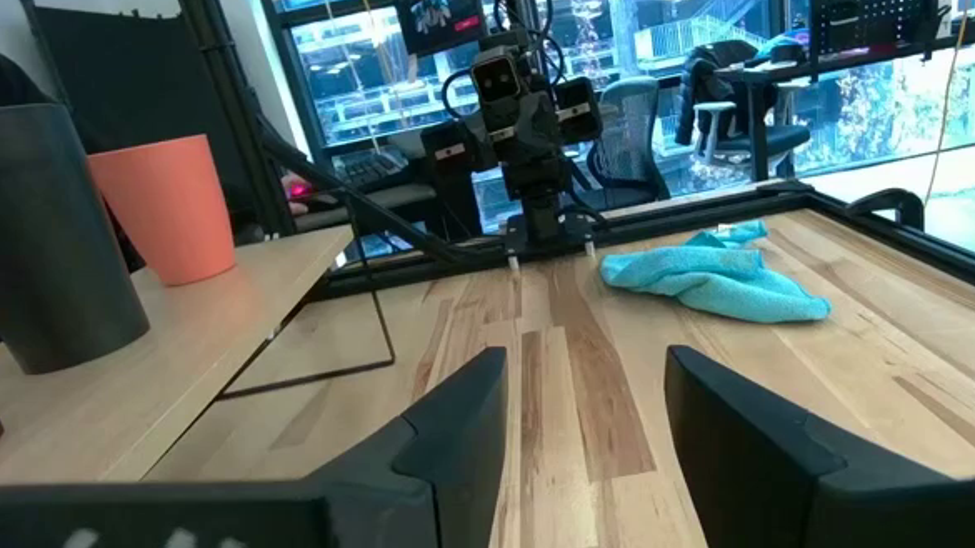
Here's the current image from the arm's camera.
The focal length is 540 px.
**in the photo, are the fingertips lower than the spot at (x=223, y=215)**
yes

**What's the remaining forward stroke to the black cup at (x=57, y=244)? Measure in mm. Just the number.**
163

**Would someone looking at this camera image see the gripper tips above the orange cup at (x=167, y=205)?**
no

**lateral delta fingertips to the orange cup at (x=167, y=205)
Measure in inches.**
11.0 to the left

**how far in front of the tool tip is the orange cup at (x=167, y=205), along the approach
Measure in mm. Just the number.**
282

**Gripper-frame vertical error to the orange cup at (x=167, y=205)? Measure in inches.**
1.3 down

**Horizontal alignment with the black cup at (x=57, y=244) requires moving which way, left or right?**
left

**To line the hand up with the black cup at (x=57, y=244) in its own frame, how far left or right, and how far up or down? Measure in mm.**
256 to the left / 25 down

